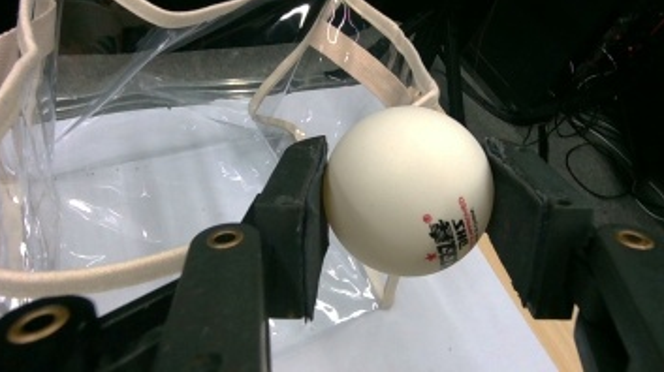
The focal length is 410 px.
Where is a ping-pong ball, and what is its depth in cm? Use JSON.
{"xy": [407, 179], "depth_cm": 8.3}
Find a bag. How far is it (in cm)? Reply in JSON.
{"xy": [204, 108], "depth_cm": 41.7}
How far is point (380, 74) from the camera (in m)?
0.343
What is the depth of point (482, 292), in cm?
37.8
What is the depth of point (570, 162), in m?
1.537
